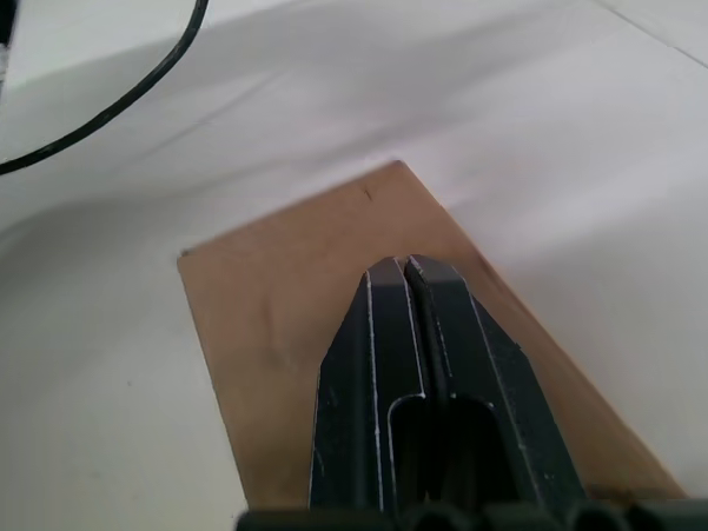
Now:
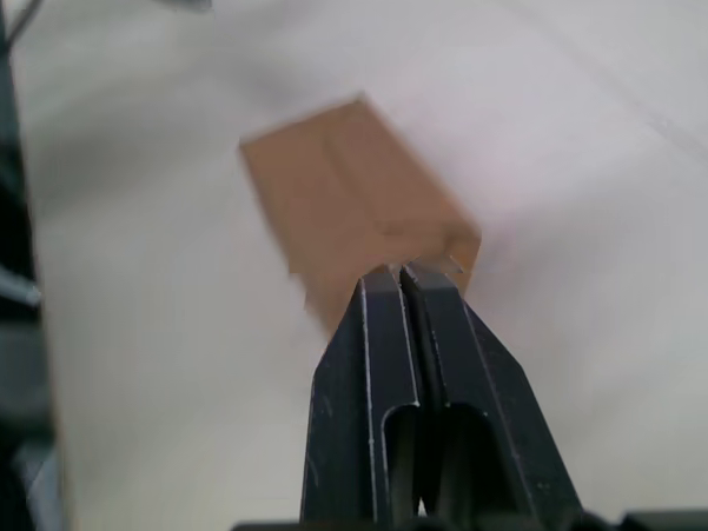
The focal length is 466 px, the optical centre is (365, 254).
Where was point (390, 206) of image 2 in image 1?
hidden
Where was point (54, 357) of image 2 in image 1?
out of view
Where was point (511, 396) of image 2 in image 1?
on the gripper
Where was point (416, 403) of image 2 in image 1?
on the gripper
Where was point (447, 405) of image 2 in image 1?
on the gripper
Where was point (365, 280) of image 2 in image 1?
on the gripper
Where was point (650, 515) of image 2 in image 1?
on the gripper
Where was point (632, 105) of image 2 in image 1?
out of view
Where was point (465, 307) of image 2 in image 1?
on the gripper
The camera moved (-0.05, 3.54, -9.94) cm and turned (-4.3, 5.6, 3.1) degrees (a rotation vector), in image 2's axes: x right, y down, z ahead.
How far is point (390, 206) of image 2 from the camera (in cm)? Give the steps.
Match in image 1: hidden, so can't triangulate
Depth by eye: about 17.9 cm
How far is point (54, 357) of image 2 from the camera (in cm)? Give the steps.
Match in image 1: out of view, so can't triangulate
Depth by eye: about 24.8 cm
